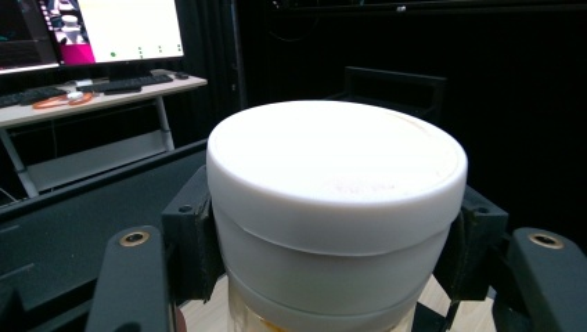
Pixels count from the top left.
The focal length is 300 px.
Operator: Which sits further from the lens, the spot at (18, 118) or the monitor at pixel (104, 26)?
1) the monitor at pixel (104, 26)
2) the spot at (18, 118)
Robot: 1) the monitor at pixel (104, 26)
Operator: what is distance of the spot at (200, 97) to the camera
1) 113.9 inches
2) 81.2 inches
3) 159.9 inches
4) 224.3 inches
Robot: 2) 81.2 inches
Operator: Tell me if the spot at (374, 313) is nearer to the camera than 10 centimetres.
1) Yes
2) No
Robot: 1) Yes
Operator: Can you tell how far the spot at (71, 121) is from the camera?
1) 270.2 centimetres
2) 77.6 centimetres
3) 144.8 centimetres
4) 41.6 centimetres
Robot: 3) 144.8 centimetres
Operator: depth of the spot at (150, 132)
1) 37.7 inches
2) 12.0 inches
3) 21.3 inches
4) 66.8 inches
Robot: 4) 66.8 inches
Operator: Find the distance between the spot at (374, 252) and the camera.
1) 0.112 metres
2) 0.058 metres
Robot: 2) 0.058 metres
